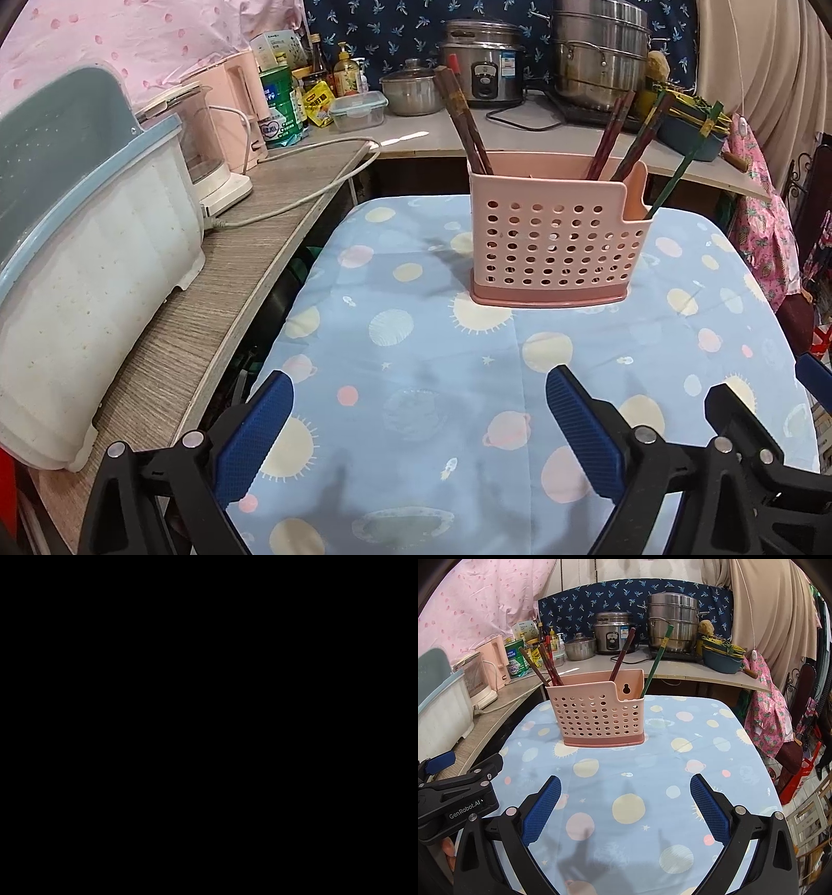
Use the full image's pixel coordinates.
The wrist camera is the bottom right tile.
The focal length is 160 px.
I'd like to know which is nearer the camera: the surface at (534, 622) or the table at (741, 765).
table at (741, 765)
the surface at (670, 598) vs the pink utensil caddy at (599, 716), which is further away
surface at (670, 598)
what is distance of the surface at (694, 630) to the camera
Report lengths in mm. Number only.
647
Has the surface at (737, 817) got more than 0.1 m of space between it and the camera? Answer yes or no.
No.
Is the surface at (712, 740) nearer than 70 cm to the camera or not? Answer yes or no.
Yes.
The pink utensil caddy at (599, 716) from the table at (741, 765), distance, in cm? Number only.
31.5
